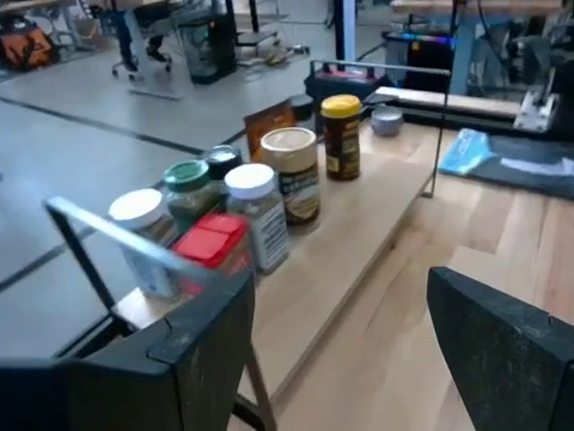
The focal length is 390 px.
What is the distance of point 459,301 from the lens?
84mm

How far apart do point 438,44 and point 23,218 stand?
9.271 ft

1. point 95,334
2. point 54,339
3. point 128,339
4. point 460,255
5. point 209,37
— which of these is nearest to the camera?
point 128,339

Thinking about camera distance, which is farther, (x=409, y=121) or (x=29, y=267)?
(x=29, y=267)

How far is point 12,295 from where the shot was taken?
182.4 centimetres

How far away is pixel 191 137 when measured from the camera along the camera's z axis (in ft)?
10.066

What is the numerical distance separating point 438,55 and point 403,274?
8.249ft

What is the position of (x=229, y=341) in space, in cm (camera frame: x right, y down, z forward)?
(-1.2, 2.7, 8.3)

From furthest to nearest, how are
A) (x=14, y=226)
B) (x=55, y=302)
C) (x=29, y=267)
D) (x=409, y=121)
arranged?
(x=14, y=226) → (x=29, y=267) → (x=55, y=302) → (x=409, y=121)

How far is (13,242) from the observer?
2.174 m

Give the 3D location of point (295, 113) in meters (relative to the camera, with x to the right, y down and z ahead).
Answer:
(0.012, -0.133, 0.507)

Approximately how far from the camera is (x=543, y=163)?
0.607 m

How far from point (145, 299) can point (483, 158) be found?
56.2 centimetres

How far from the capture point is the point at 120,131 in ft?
10.872

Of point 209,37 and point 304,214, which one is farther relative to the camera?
point 209,37

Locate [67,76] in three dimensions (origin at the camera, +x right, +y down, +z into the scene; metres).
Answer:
(-2.679, -1.705, 4.824)

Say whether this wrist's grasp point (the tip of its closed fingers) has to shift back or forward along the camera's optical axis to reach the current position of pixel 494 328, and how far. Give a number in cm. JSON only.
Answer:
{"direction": "back", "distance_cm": 3.7}

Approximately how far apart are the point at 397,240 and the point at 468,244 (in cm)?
8.9

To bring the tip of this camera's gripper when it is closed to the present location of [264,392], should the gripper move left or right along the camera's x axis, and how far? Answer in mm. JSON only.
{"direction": "left", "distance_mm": 32}

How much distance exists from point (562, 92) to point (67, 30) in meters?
6.289

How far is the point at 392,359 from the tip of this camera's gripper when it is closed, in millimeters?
304

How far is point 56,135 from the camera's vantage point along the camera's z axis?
3.373m

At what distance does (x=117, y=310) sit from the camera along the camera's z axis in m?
0.402

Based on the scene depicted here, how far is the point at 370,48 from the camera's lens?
4042mm

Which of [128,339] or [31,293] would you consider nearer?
[128,339]

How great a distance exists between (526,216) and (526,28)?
6.701 feet

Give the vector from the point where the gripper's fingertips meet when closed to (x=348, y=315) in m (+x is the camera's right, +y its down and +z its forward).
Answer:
(0.054, 0.090, 0.314)
